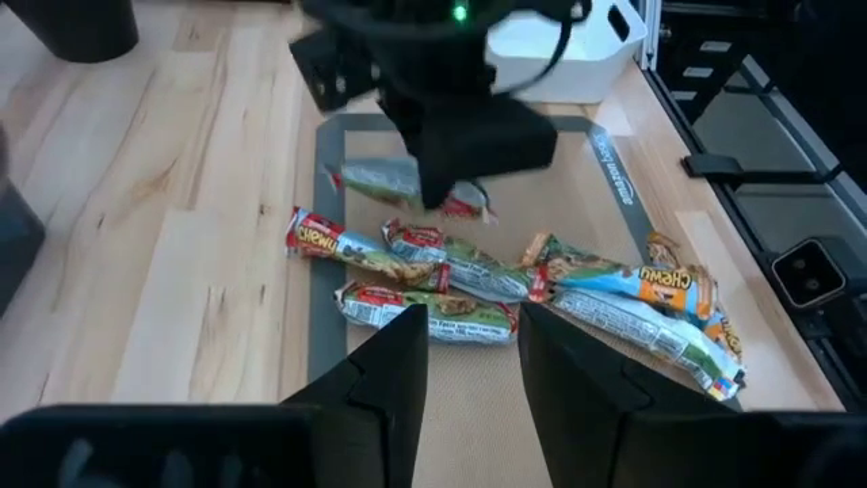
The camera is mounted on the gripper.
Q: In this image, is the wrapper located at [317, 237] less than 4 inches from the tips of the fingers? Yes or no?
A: no
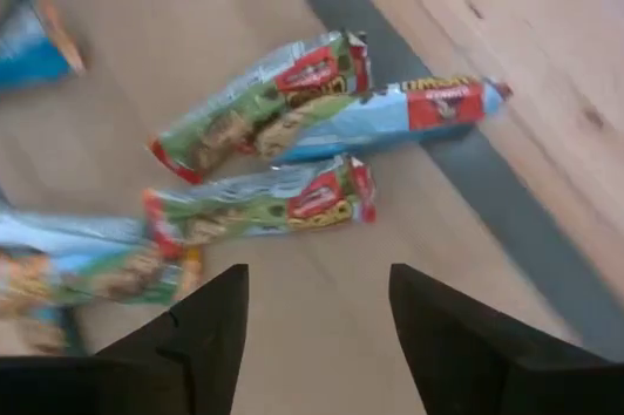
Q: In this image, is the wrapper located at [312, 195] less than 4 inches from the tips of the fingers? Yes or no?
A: yes
